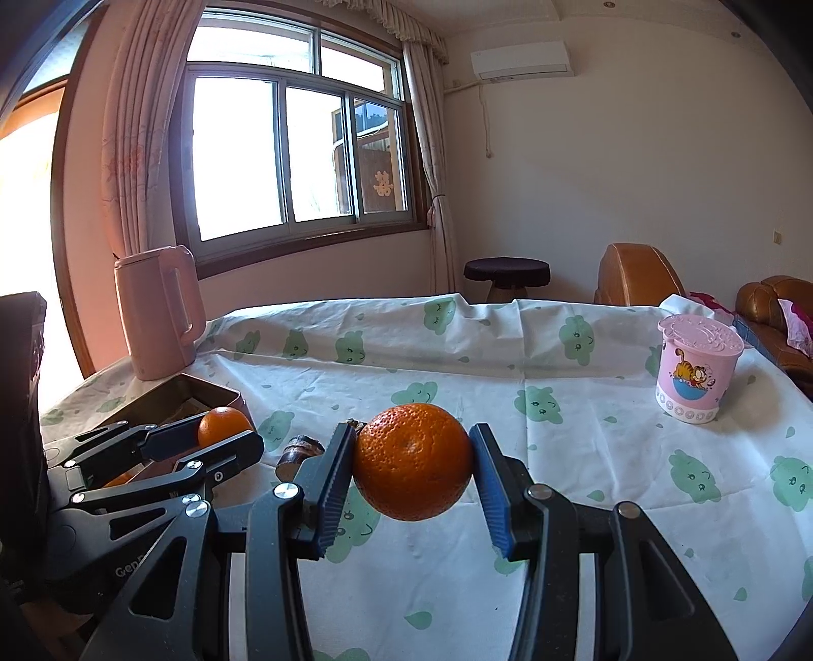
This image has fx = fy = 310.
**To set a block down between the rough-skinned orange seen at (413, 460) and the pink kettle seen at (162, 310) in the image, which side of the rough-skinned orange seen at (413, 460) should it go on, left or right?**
Left

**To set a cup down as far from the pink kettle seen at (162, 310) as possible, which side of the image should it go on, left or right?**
Right

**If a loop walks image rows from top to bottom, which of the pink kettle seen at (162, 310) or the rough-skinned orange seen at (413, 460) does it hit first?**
The pink kettle

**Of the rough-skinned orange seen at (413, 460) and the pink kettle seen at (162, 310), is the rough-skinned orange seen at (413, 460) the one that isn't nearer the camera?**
No

